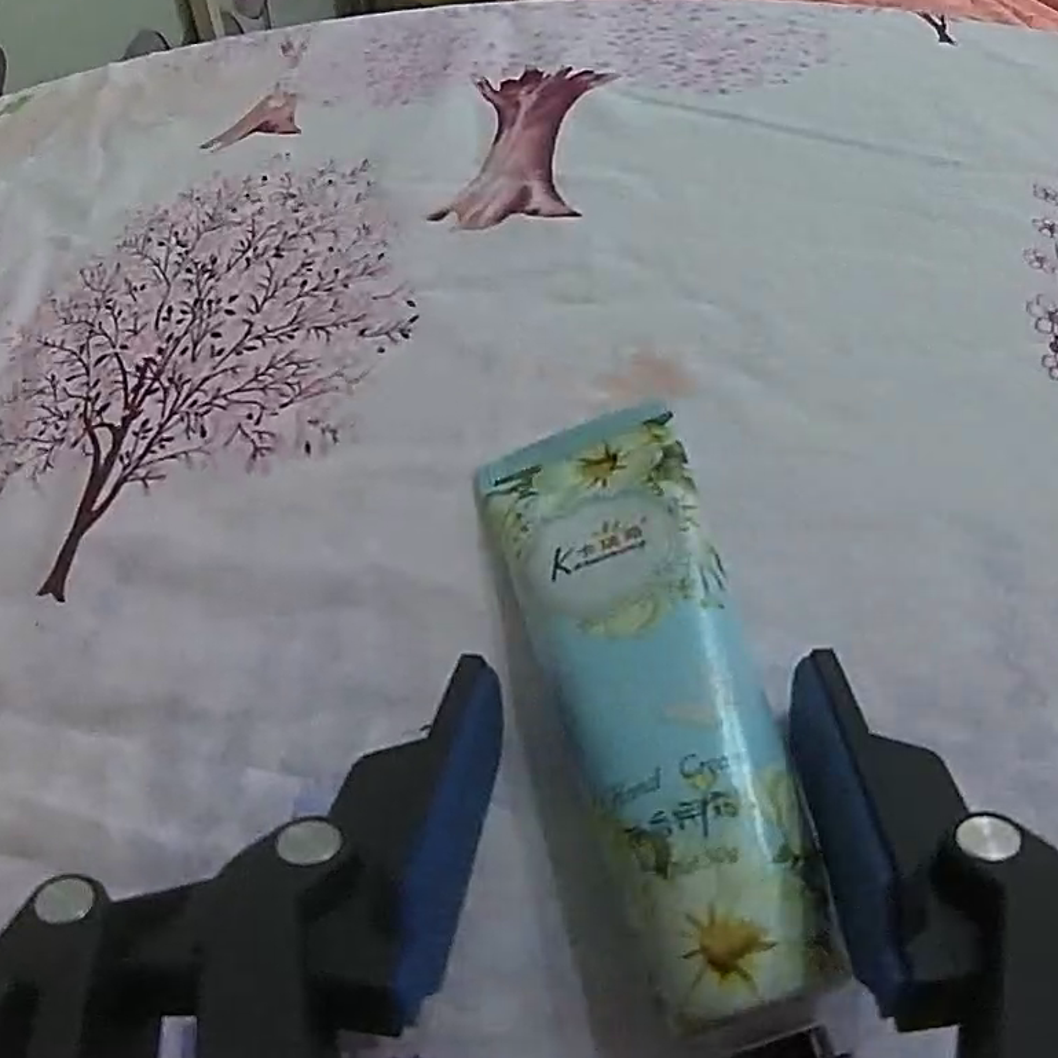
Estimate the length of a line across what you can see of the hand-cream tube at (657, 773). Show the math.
Real size ≈ 2.6 cm
Edges: (590, 796), (781, 732)
Size in the image = √((781 - 590)² + (796 - 732)²) = 201 px
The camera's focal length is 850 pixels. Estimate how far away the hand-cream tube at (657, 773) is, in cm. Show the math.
Distance from the camera = focal length · real size / size in the image = 850 · 2.6 / 201 = 11.0 cm
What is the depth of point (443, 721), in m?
0.100
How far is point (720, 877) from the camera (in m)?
0.092
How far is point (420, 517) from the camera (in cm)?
14.4
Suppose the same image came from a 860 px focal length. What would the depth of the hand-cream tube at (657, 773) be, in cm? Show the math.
Distance from the camera = focal length · real size / size in the image = 860 · 2.6 / 201 = 11.1 cm
